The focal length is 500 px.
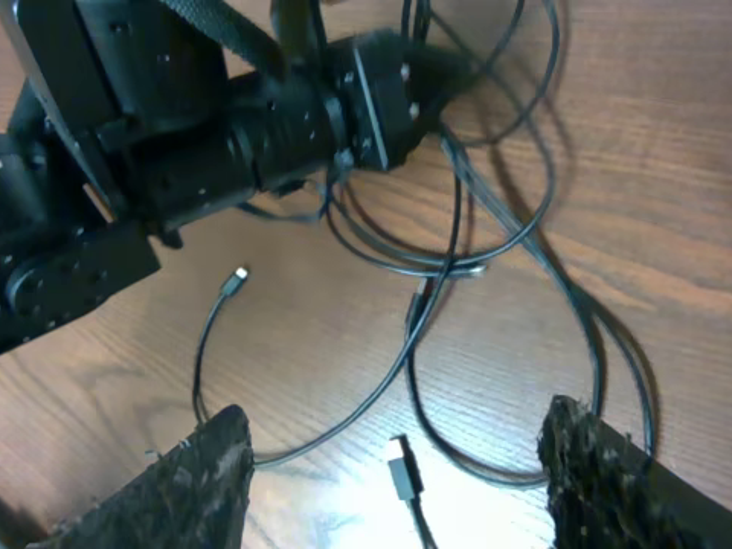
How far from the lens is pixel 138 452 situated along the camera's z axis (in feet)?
1.517

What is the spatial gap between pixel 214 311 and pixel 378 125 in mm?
263

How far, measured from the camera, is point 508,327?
322 mm

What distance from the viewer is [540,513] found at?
0.267 feet

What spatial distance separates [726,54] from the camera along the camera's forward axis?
0.931 ft

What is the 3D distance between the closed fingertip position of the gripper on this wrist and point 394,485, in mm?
272

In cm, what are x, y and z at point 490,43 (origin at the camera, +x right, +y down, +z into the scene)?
(9.1, -16.9, 35.6)

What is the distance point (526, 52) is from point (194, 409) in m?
0.391

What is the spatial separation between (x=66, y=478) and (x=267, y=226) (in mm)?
335

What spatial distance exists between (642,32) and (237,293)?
1.178 ft

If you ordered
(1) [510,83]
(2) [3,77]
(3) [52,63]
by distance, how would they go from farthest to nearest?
(2) [3,77]
(1) [510,83]
(3) [52,63]

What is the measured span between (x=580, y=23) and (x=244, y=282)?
32.3 centimetres

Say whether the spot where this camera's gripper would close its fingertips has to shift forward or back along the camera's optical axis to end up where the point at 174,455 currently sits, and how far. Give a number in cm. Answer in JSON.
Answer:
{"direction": "back", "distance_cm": 1.7}

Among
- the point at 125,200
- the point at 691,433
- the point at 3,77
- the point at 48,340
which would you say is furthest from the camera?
the point at 3,77

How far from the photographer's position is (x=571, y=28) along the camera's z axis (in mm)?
329

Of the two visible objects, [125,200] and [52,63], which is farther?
[125,200]

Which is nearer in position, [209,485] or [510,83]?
[209,485]

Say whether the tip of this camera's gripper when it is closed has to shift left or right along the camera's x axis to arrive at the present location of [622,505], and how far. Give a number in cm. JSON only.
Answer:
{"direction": "right", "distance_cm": 3.1}

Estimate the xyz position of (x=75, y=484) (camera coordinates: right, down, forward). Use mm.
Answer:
(-287, 207, 496)

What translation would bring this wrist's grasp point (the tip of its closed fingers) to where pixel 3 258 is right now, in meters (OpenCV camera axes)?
(-0.134, -0.040, 0.087)

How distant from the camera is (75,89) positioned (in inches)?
6.94

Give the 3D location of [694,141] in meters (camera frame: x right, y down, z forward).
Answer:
(0.196, -0.080, 0.286)

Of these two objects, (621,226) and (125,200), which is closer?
(125,200)

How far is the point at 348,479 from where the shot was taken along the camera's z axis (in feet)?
1.180

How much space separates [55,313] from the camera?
200 millimetres

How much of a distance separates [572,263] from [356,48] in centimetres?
18.5

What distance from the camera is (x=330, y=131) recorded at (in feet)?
0.828
